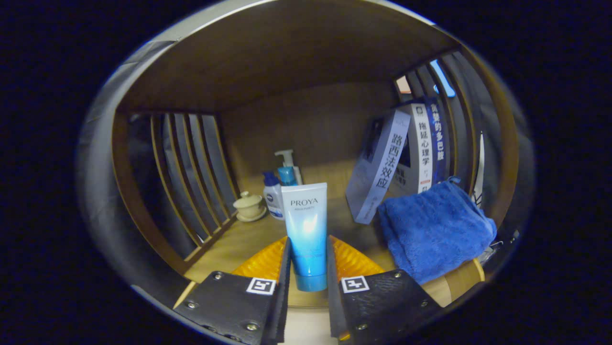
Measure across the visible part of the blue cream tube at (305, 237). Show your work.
True size ~ 3.3 cm
Opposite edges: (289, 239), (327, 236)
Apparent size = sqrt((327 - 289)**2 + (239 - 236)**2) = 38 px
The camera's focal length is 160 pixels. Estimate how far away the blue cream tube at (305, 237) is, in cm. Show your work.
Distance from the camera = focal length * true size / apparent size = 160 * 3.3 / 38 = 13.9 cm
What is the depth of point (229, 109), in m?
0.391
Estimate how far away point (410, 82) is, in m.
0.236
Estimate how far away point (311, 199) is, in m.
0.131
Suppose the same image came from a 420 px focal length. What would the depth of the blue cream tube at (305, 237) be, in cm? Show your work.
Distance from the camera = focal length * true size / apparent size = 420 * 3.3 / 38 = 36.5 cm
